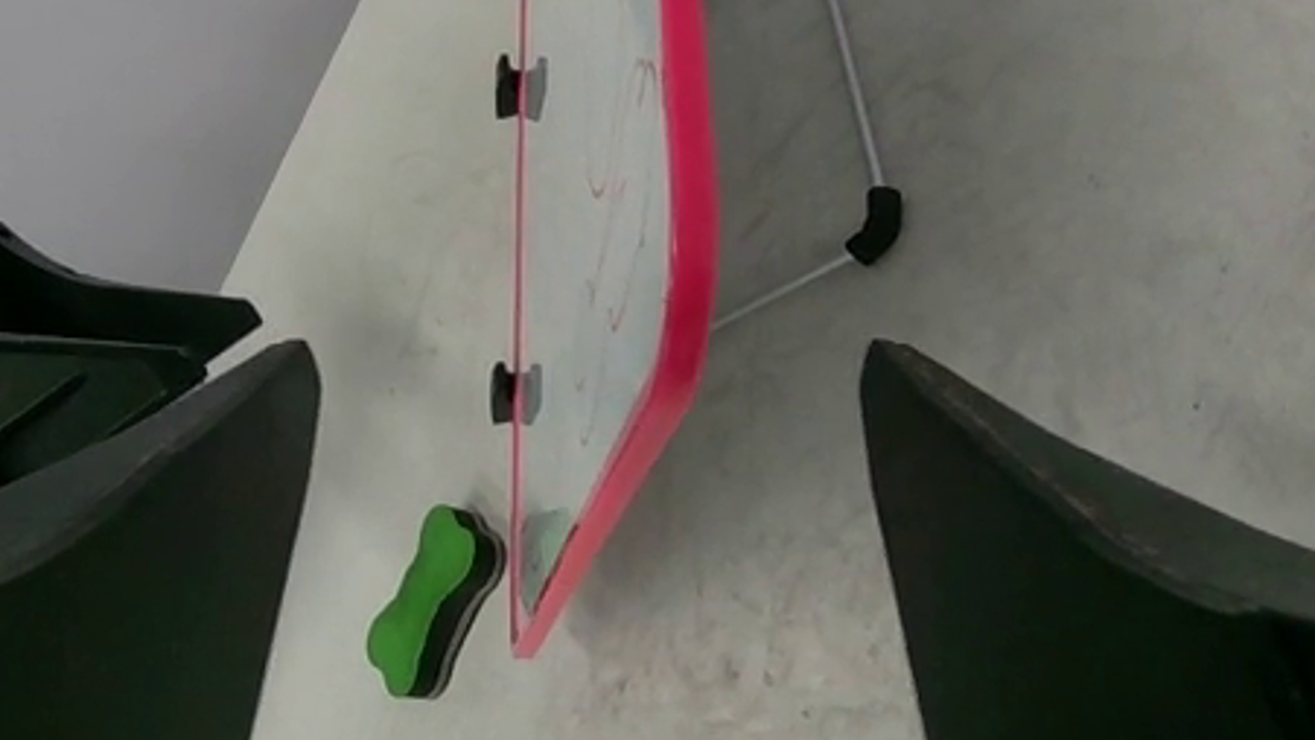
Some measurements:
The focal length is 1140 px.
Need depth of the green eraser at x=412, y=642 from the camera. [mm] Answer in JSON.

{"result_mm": 442}

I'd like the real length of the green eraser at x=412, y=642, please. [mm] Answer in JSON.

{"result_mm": 75}

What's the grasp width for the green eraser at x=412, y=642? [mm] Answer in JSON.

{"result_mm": 33}

